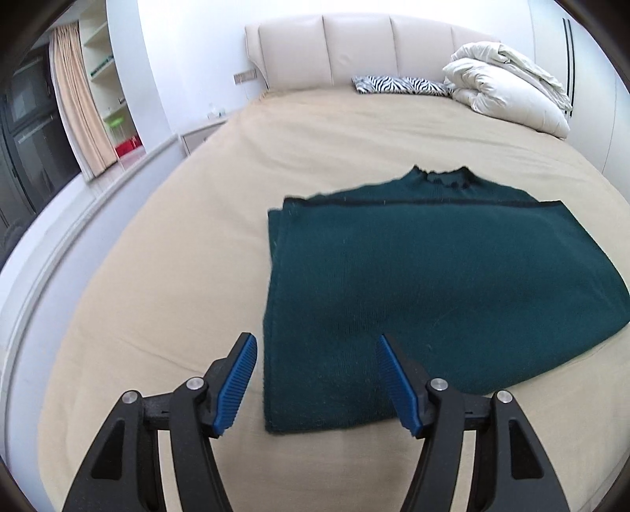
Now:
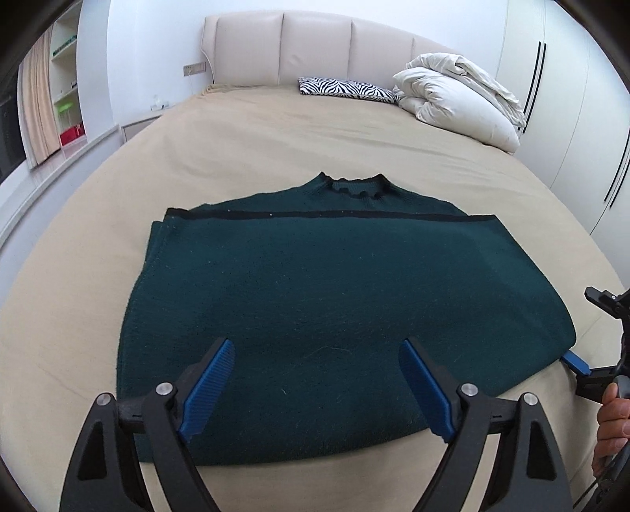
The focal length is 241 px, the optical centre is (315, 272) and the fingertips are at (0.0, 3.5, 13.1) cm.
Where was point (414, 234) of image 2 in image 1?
[503, 218]
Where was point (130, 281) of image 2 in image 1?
[257, 262]
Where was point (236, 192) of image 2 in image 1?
[341, 183]
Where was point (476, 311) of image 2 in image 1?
[557, 283]
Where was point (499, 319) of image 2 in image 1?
[574, 290]
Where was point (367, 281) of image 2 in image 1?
[476, 255]
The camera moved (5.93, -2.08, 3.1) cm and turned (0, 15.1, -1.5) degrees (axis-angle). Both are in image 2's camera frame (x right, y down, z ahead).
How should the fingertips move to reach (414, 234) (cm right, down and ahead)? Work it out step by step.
Match in image 1: (503, 218)
Lens distortion: too large to triangulate
Depth ≈ 25.8 cm
Right of the camera ≈ 11.4 cm
Down from the camera ≈ -4.3 cm
From the fingertips = (right, down, depth) − fingertips = (11.4, -4.3, 25.8) − (0.0, 3.5, 13.1) = (11.4, -7.8, 12.7) cm
Would closing now pinch that exact spot? no
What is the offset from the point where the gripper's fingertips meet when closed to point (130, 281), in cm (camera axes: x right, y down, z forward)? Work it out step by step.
Match in image 1: (257, 262)
Lens distortion: too large to triangulate
Depth ≈ 18.6 cm
Right of the camera ≈ -18.2 cm
Down from the camera ≈ 1.0 cm
From the fingertips = (right, down, depth) − fingertips = (-18.2, 1.0, 18.6) − (0.0, 3.5, 13.1) = (-18.2, -2.5, 5.5) cm
Would closing now pinch that exact spot? no
